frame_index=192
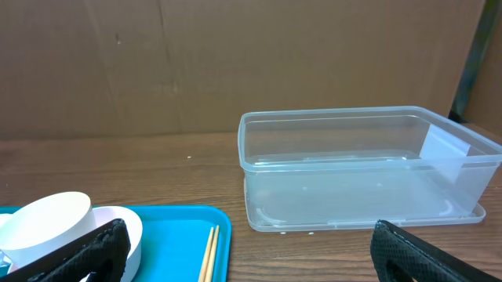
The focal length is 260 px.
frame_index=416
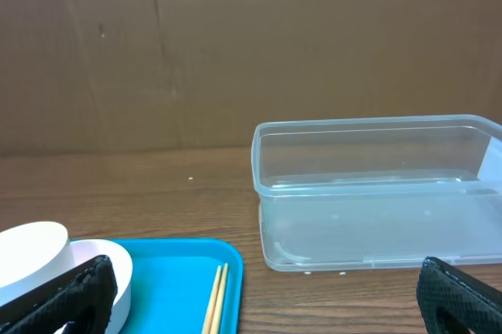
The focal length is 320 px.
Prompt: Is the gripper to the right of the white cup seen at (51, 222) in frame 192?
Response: Yes.

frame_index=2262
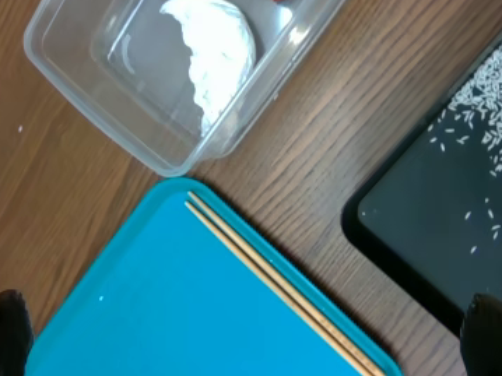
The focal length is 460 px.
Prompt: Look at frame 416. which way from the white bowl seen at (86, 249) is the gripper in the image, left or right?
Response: right

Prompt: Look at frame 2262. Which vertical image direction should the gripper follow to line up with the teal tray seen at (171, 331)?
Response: down

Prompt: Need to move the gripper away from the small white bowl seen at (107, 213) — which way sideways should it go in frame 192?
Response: right

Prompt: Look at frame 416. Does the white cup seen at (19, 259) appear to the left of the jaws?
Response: Yes.

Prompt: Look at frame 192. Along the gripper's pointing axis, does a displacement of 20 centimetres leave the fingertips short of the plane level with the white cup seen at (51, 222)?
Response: No.

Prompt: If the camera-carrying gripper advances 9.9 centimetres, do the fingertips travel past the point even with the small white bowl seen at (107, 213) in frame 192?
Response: No.

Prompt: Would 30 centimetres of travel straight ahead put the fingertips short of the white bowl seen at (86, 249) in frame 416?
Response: No.

